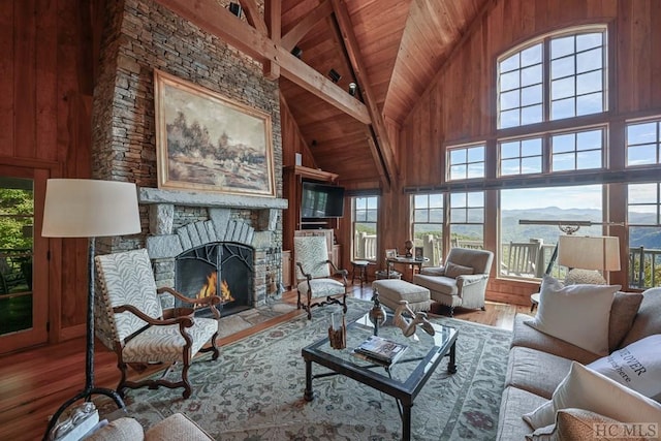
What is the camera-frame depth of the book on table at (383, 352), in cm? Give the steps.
Opposite edges: (361, 343), (401, 357)
True size across the line of sight ≈ 30.5 cm
Apparent size = √((401 − 361)² + (357 − 343)²) = 42 px
Focal length ≈ 280 px
Distance = focal length × true size ÷ apparent size = 280 × 30.5 ÷ 42 = 203.3 cm
